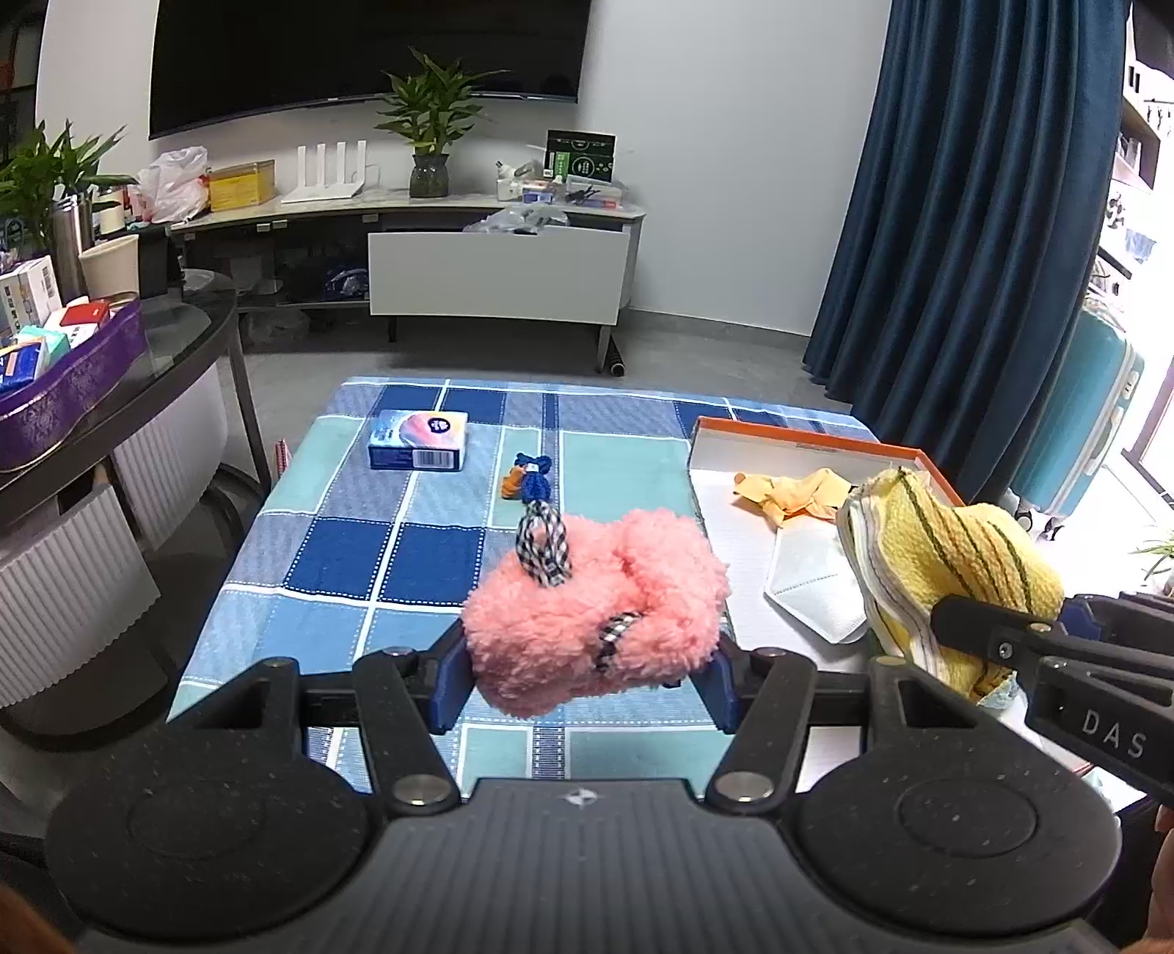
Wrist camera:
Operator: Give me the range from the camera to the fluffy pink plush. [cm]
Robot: 11.4
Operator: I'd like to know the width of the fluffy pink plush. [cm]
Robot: 6.1
